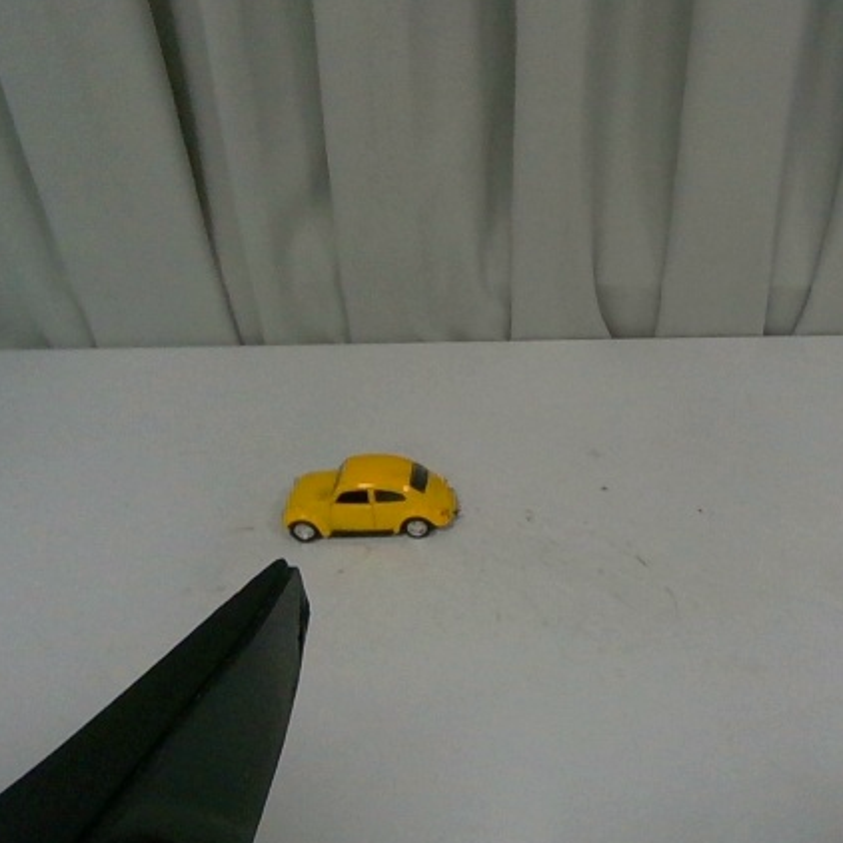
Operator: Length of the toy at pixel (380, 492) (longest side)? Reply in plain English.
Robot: It's about 9.9 centimeters long.
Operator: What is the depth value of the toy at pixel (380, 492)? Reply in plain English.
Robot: That's 45.8 centimeters.
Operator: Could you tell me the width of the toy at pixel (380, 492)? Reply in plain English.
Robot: It measures about 4.7 centimeters.
